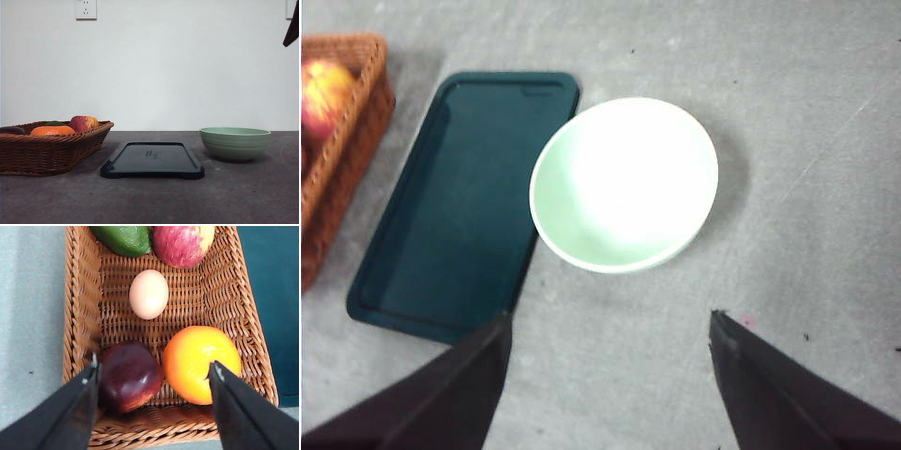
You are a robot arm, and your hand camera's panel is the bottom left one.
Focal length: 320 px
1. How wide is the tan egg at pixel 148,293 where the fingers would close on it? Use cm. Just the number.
4.3
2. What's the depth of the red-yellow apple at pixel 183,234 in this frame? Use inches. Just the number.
13.8
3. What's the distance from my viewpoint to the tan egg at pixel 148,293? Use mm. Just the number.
343
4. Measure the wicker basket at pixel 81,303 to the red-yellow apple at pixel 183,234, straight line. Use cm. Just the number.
13.2
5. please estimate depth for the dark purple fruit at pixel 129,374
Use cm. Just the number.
28.2
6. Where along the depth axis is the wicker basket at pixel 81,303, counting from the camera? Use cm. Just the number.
31.6
